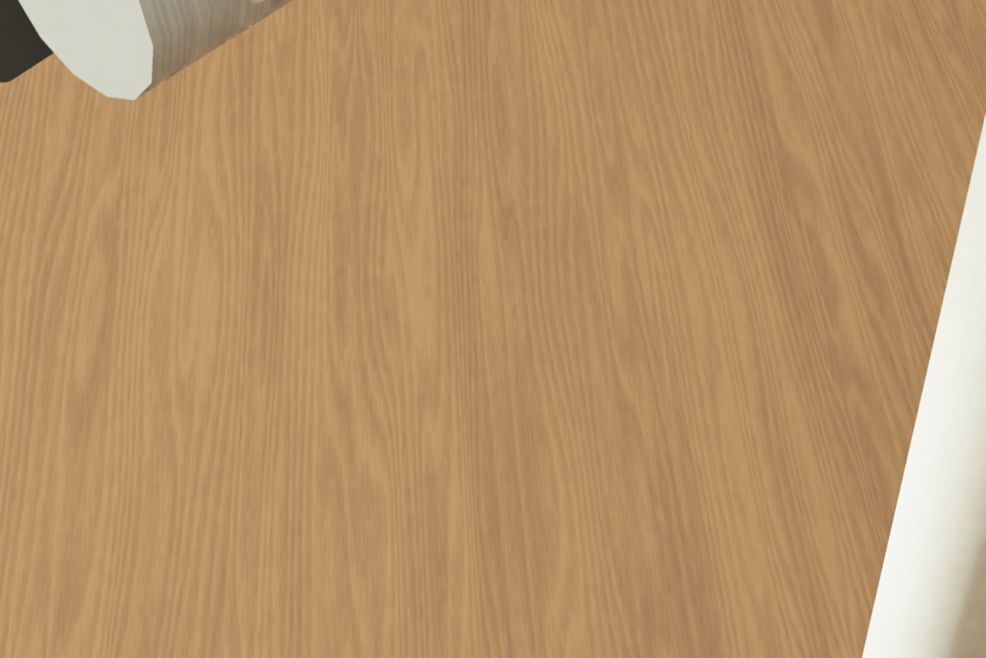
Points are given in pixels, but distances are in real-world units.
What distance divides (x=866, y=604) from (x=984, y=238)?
406 mm

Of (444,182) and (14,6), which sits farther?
(444,182)

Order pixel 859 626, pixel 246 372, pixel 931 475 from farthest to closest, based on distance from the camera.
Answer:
pixel 246 372 → pixel 859 626 → pixel 931 475

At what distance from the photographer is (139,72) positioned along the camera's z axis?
0.396m

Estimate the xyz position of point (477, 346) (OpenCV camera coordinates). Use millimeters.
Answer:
(-8, 9, 912)

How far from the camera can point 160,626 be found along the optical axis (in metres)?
0.793

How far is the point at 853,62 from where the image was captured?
1.076 m

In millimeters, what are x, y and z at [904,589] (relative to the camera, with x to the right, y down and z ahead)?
(126, 80, 536)

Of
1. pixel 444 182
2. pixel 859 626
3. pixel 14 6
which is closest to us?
pixel 14 6

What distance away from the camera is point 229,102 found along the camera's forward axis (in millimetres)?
1039

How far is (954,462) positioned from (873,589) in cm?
34.1

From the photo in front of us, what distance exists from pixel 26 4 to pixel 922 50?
30.51 inches

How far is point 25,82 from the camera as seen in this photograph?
104.9cm

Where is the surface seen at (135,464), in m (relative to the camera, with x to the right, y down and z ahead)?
(-0.175, 0.066, 0.856)

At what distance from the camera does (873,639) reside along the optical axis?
57.0cm

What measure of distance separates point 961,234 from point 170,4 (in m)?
0.208

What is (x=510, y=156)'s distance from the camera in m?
1.012

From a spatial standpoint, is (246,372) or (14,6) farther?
(246,372)

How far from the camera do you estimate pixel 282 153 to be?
1.010m

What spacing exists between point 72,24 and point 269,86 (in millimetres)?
650

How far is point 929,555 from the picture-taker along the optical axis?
518 millimetres

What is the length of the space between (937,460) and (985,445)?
0.019 metres

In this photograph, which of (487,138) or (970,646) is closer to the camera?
(970,646)
